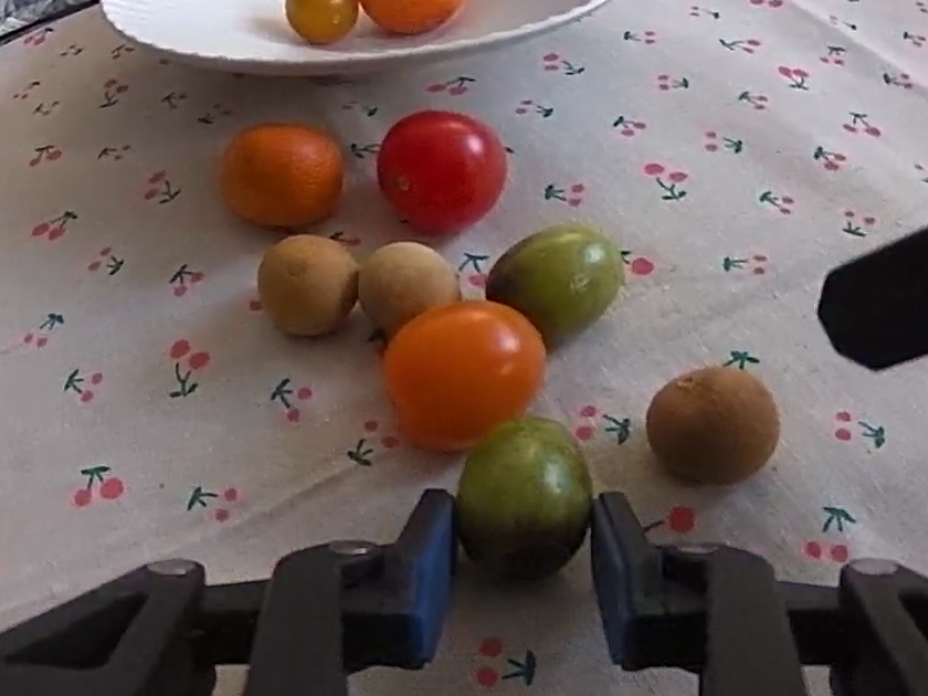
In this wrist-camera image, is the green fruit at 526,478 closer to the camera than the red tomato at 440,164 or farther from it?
closer
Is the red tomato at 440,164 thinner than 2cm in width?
No.
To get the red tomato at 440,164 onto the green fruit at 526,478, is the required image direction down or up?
down
